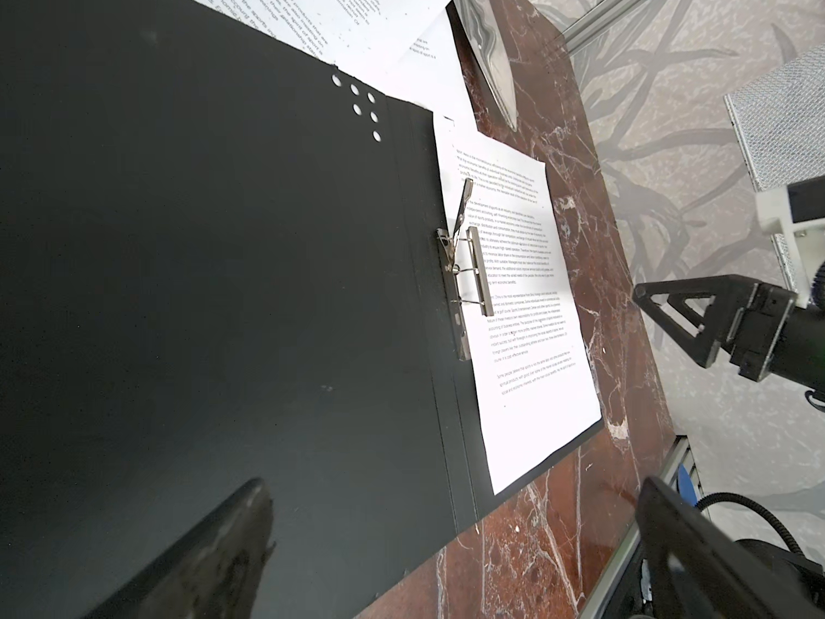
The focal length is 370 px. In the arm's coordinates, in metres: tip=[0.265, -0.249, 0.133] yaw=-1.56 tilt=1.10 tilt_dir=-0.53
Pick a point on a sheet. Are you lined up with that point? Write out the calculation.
Sheet: at (537, 395)
Where the gripper would land, going straight down: (265, 483)
Gap right in the image ≈ 0.234 m
Gap up in the image ≈ 0.058 m
Image right, in the arm's axes = (cos(yaw), sin(yaw)) = (cos(-1.56), sin(-1.56)) = (0.011, -1.000)
Image up, in the arm's axes = (-sin(yaw), cos(yaw)) = (1.000, 0.011)
Move = gap right × image right + gap up × image up = 0.234 × (0.011, -1.000) + 0.058 × (1.000, 0.011) = (0.061, -0.233) m
New position = tip + move = (0.265, -0.249) + (0.061, -0.233) = (0.326, -0.482) m
Length of the move = √(0.061² + (-0.233)²) = 0.241 m
Lined up (within 0.02 m)? 0.241 ≥ 0.02, so no
